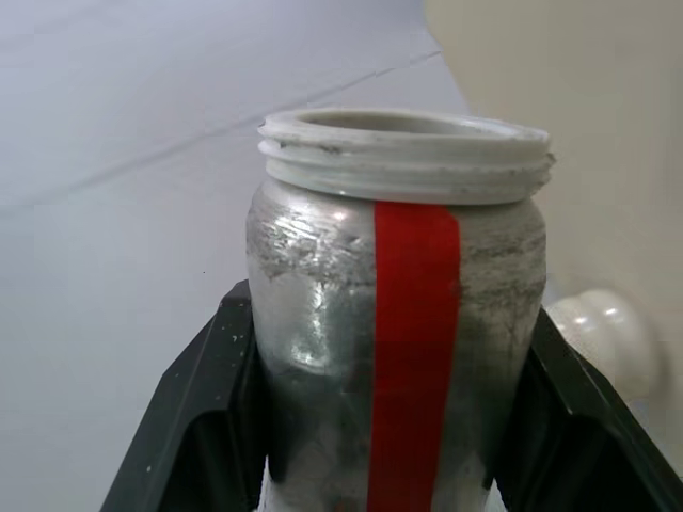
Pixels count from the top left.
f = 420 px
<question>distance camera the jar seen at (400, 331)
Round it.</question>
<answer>Approx. 5 cm.</answer>
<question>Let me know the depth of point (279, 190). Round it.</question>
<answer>Approx. 6 cm.</answer>
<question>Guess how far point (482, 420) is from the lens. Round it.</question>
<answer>Approx. 6 cm.</answer>
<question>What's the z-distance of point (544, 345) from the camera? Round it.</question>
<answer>Approx. 7 cm.</answer>
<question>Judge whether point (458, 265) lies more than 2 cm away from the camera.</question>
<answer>Yes.</answer>
